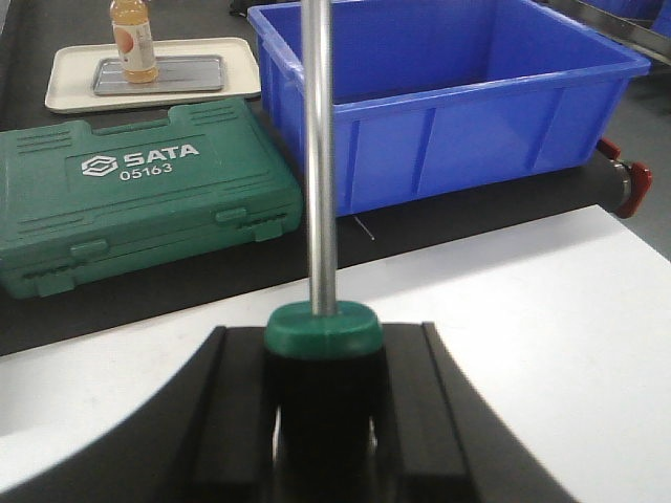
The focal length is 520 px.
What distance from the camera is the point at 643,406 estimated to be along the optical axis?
0.55m

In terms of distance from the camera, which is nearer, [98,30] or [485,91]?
[485,91]

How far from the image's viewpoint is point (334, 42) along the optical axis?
880mm

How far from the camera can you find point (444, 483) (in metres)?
0.07

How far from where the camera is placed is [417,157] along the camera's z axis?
0.68m

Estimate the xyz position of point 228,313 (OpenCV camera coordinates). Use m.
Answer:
(-0.117, 0.105, 0.623)

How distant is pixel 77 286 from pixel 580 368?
0.57m

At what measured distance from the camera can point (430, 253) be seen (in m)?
0.72

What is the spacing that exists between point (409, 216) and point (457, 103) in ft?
0.56

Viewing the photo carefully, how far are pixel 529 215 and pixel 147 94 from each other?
687 millimetres

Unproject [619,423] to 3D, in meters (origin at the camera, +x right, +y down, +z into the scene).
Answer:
(0.298, 0.201, 0.532)

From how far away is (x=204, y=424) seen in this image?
80 mm

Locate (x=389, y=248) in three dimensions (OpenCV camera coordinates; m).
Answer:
(0.087, 0.031, 0.706)

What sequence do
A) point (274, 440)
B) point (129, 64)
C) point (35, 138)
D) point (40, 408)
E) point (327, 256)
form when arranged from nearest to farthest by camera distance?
point (274, 440)
point (327, 256)
point (40, 408)
point (35, 138)
point (129, 64)

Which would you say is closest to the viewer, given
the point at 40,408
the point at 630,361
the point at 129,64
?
the point at 40,408

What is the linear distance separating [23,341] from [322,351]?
1.912ft

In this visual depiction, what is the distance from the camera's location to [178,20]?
124.7 cm

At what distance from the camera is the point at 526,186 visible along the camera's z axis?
2.581ft

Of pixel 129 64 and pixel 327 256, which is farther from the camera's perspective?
pixel 129 64

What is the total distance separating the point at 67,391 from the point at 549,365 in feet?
1.71

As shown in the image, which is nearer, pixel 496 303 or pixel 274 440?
pixel 274 440

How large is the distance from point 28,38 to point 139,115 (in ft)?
1.46

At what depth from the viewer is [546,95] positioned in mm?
683
